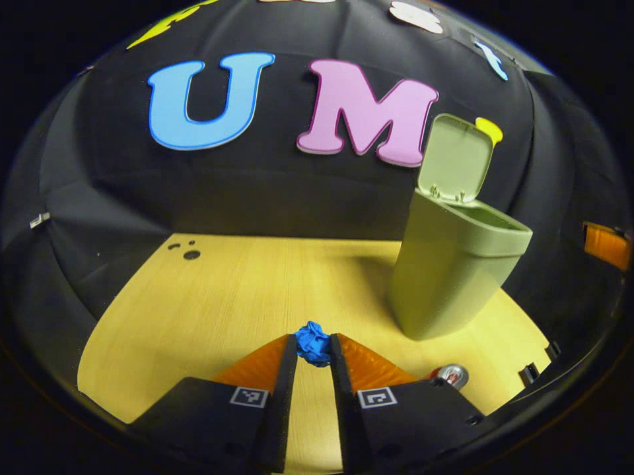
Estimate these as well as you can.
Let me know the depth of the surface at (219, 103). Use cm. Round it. Depth: 35cm.
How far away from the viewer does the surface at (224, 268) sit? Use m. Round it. Around 0.51m.
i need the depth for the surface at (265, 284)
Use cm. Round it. Around 47cm.
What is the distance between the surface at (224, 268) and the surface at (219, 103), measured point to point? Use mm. About 467mm, straight-line.
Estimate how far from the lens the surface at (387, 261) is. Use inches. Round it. It's 24in away.
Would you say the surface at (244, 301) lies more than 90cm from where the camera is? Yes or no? no
